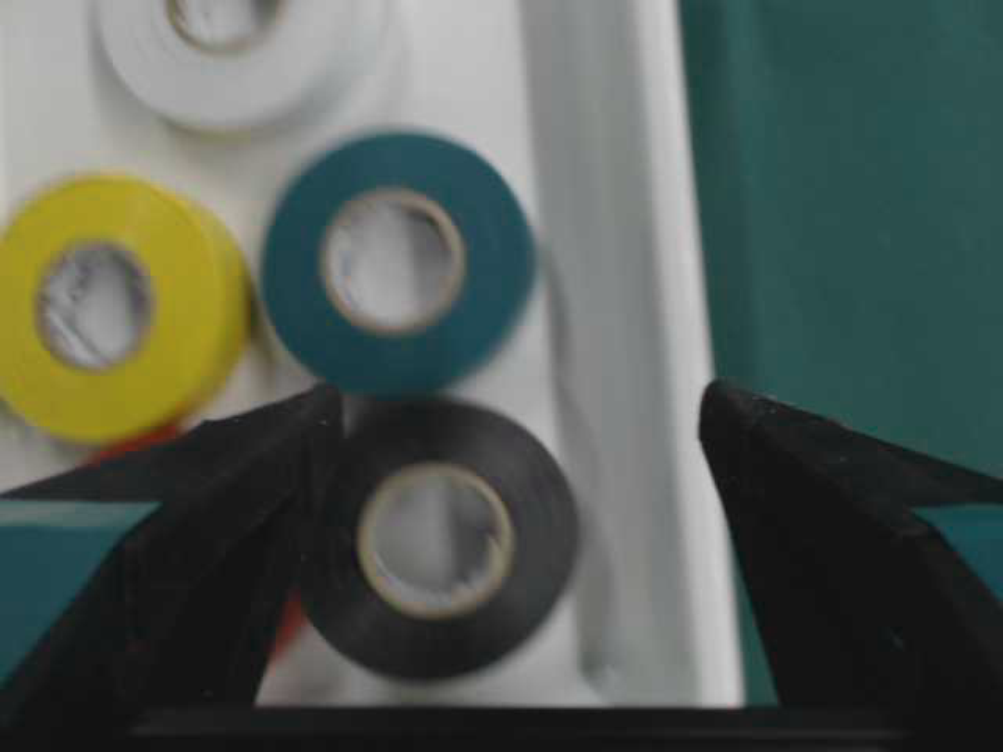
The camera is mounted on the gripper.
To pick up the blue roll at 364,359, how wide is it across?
Around 7.1 cm across.
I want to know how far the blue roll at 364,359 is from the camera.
Roughly 25.7 cm.
